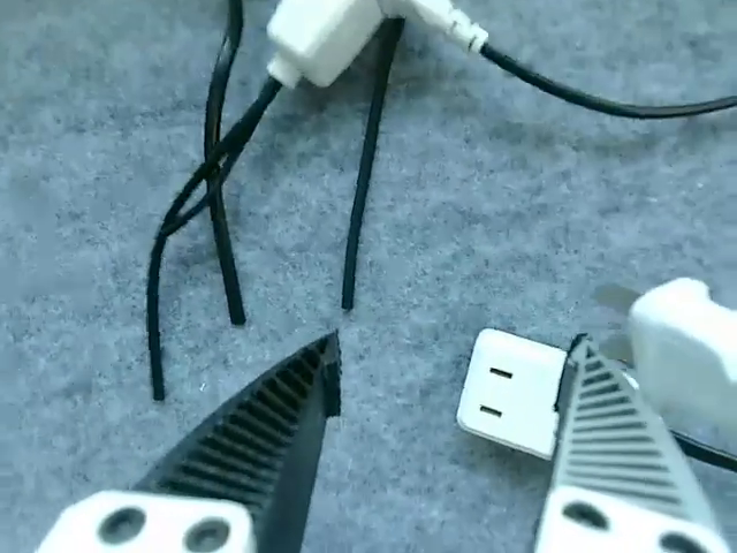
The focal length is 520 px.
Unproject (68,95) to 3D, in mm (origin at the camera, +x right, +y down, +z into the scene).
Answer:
(-127, -77, 221)

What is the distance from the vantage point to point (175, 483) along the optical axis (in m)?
0.082

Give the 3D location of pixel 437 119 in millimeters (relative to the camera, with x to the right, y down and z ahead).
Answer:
(24, -56, 185)

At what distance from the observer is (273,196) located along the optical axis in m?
0.197

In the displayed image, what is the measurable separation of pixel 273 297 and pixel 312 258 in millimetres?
21

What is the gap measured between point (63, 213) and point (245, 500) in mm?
184

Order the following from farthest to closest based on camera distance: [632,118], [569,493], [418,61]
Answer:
[418,61] → [632,118] → [569,493]

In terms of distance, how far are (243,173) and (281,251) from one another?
0.114 feet

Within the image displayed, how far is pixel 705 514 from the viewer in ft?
0.236

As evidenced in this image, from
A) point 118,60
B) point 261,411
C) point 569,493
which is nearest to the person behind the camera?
point 569,493

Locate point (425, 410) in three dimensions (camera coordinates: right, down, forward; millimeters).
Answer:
(19, 46, 177)

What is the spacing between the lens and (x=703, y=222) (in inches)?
6.43

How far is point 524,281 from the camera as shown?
174 millimetres

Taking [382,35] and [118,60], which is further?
[118,60]

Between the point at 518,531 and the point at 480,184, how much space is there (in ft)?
0.376

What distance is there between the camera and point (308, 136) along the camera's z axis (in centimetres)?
19.6

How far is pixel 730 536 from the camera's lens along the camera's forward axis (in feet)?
0.505

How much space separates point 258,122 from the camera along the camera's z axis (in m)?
0.201

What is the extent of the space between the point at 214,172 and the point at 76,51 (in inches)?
3.84

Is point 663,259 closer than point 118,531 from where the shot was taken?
No

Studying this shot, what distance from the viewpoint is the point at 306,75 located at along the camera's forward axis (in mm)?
169

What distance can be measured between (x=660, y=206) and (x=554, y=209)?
3.2 cm

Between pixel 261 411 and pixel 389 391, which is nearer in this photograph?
pixel 261 411
